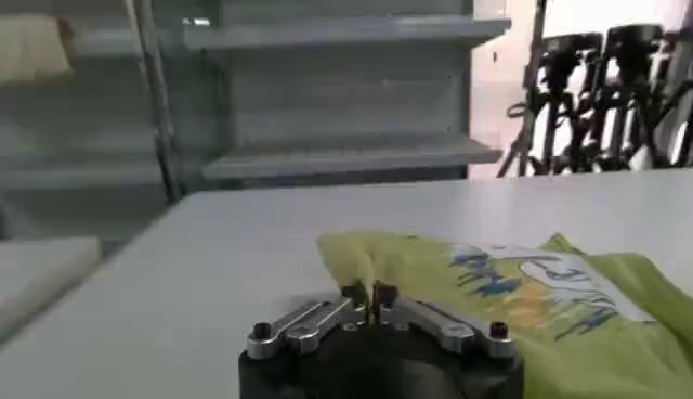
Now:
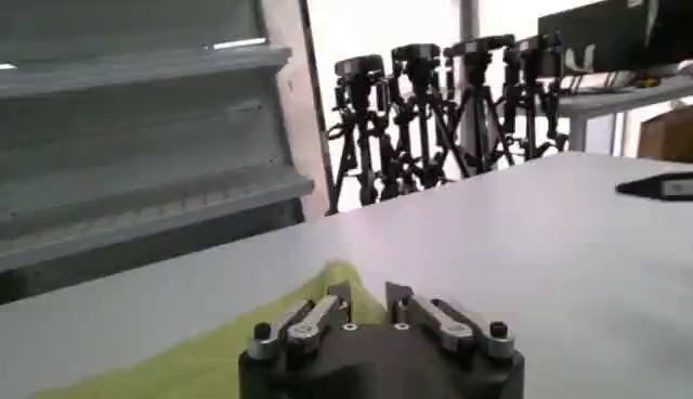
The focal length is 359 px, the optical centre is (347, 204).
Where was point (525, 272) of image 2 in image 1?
out of view
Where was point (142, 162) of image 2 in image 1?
[341, 112]
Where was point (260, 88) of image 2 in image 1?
[454, 58]
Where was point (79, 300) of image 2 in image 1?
[372, 193]
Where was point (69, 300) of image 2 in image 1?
[364, 192]
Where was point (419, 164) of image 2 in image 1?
[604, 155]
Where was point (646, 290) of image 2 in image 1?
out of view
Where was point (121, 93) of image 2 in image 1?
[339, 51]
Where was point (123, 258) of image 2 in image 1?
hidden
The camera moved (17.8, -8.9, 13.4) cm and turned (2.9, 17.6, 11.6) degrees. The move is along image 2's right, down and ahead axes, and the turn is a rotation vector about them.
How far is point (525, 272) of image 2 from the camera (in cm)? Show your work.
Same point in image 1: out of view, so can't triangulate
Depth ≈ 34.4 cm
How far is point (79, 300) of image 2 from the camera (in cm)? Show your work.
Same point in image 1: (372, 193)
Lens distortion: small
With the camera's turn undone = (372, 193) rotated by (-2.9, -17.6, -11.6) degrees = (260, 218)
Shift in x = 260 - 79 = 181 px
Pixels from centre = 260 - 347 = -87 px
Depth = (focal length × move right - pixels from centre × move ahead) / shift = (359 × 17.8 - (-87) × 13.4) / 181 = (6390.2 - (-1165.8)) / 181 = 7556 / 181 = 41.7 cm
